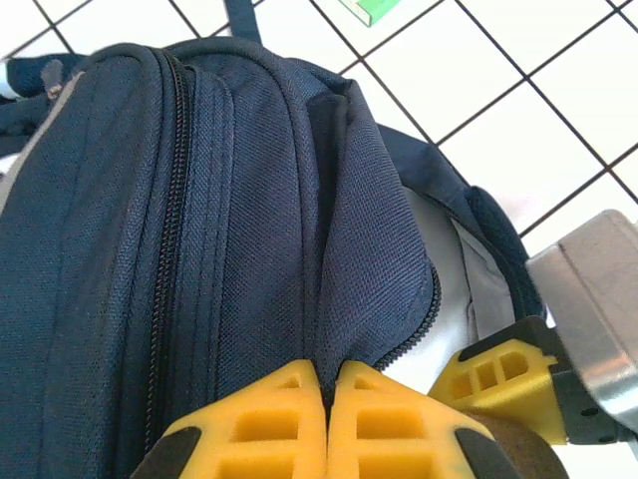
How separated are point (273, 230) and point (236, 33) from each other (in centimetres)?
29.3

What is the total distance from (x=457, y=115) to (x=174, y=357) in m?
0.30

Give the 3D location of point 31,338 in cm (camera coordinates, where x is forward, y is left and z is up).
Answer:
(13.4, 9.8, -3.3)

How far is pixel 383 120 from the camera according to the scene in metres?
0.33

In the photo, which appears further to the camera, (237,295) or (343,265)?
(237,295)

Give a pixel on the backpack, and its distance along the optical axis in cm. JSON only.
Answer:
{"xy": [200, 250], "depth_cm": 12.4}

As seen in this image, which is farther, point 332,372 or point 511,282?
point 511,282

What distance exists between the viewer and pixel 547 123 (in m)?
0.33

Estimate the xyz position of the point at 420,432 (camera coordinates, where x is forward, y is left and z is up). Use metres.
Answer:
(0.066, -0.017, -0.032)

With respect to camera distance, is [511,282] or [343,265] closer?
[343,265]

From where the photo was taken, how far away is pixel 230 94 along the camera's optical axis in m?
0.14

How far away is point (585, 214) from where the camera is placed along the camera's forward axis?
1.040 ft

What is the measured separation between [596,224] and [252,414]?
0.280ft

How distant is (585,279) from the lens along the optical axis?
85 millimetres

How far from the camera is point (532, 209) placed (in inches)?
12.56

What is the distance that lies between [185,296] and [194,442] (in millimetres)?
66

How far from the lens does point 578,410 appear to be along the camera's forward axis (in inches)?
5.87

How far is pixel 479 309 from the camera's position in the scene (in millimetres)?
296
